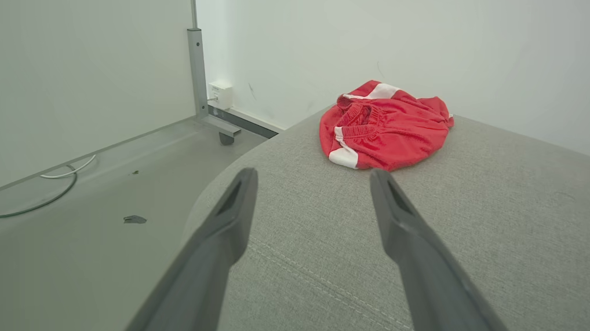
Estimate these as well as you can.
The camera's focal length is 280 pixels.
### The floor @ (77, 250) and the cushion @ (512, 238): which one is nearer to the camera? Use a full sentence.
Of the cushion @ (512, 238) and the floor @ (77, 250), the one nearer the lens is the cushion.

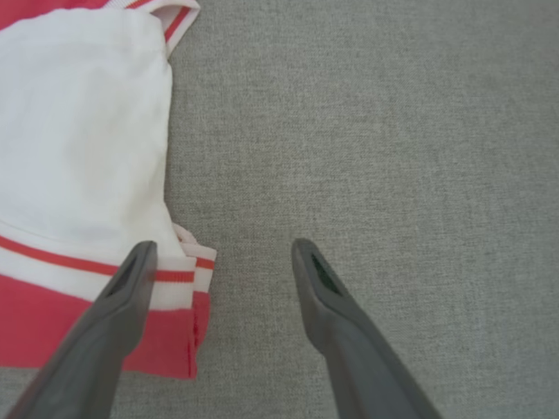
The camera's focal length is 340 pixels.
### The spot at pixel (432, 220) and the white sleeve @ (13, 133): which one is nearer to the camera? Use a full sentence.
Of the white sleeve @ (13, 133) and the spot at pixel (432, 220), the one nearer the lens is the white sleeve @ (13, 133).

